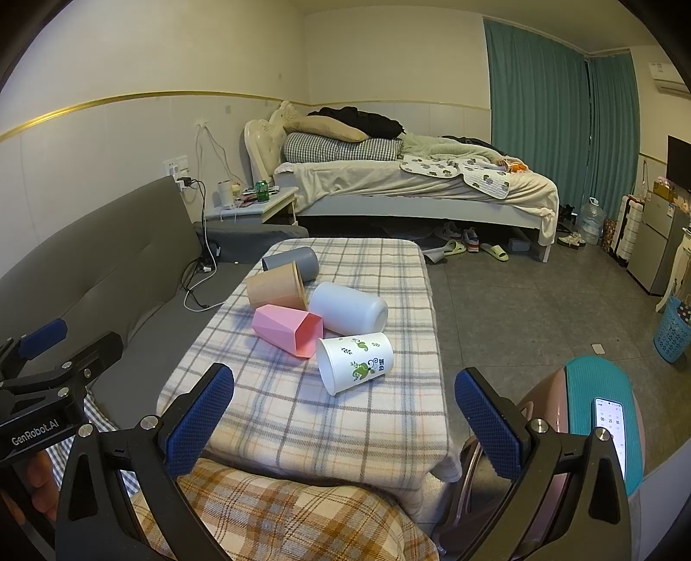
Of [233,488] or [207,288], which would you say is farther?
[207,288]

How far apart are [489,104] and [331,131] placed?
2121 mm

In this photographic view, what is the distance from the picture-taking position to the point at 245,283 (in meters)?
0.56

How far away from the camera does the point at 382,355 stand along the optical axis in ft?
1.01

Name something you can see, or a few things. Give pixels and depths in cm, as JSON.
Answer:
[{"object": "white leaf-printed cup", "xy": [355, 361], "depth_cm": 29.3}, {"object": "plaid-covered table", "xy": [302, 414], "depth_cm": 29.4}]

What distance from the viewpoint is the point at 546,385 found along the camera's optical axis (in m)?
0.36

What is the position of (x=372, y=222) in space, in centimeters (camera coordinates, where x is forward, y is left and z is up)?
(197.5, -20.6, 51.3)

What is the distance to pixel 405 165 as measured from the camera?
154.0 centimetres

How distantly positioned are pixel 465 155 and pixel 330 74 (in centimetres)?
201.3

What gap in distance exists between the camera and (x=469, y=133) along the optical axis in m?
2.47

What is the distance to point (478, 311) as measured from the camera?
1.21 metres

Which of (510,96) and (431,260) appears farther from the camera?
(510,96)

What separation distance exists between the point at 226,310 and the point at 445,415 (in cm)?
42.1

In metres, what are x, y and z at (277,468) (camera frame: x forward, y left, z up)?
(0.244, 0.076, -0.202)

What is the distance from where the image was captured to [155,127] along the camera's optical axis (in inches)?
32.18

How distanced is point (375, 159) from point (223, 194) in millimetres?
1007

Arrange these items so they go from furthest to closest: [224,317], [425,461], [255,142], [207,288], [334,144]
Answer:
1. [334,144]
2. [255,142]
3. [207,288]
4. [224,317]
5. [425,461]

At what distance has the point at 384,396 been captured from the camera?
0.31m
